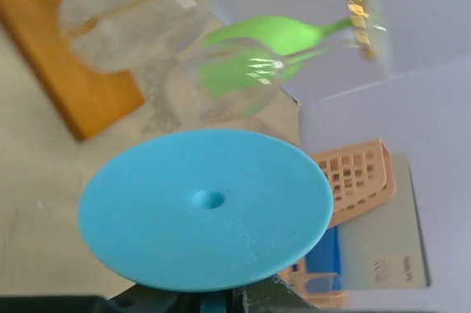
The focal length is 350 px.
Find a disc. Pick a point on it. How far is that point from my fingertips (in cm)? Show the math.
Where the fingertips would meet: at (224, 235), depth ≈ 14.8 cm
Disc: at (207, 204), depth ≈ 10.5 cm
Ahead = object depth - fingertip depth = 10.5 - 14.8 = -4.3 cm
Right of the fingertips ≈ -0.3 cm
Down from the fingertips ≈ -1.6 cm
Straight-line distance = √(ahead² + right² + down²) = √((-4.3)² + (-0.3)² + (-1.6)²) = 4.6 cm
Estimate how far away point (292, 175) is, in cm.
10.8
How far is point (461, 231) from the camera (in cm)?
78.2
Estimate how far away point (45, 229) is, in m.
0.355
